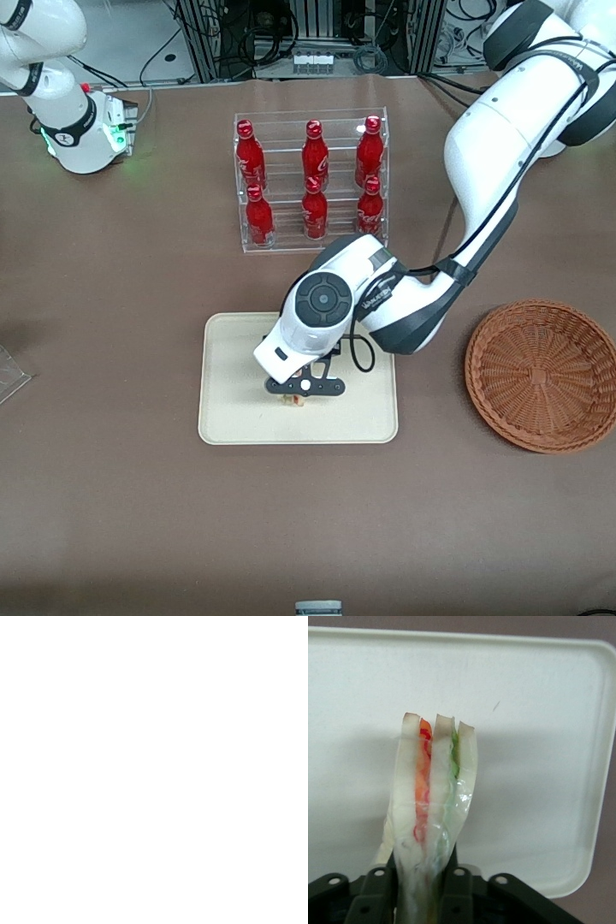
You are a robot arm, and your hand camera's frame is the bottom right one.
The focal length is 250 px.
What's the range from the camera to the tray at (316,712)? approximately 19.8 centimetres
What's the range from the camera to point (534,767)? approximately 25.3 centimetres
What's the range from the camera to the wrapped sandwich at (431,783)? approximately 12.9 centimetres
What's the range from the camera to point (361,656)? approximately 19.6 centimetres
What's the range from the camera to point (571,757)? approximately 25.9 centimetres
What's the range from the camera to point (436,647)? approximately 20.7 centimetres
